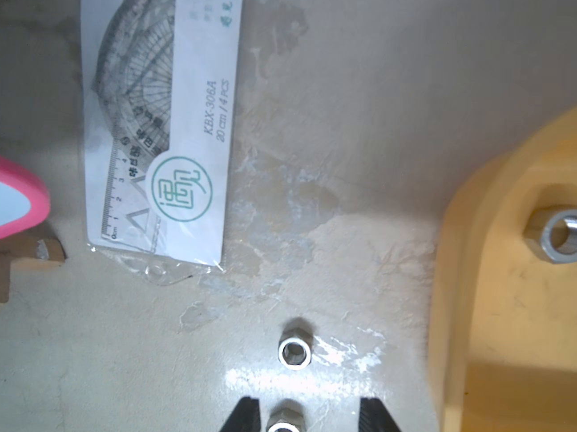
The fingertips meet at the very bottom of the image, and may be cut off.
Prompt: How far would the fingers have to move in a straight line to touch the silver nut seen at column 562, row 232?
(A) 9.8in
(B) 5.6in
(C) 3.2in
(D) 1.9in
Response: B

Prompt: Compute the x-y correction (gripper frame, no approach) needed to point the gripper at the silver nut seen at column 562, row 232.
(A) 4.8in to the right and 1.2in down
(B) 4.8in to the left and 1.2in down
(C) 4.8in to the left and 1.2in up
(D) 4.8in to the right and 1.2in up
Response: D

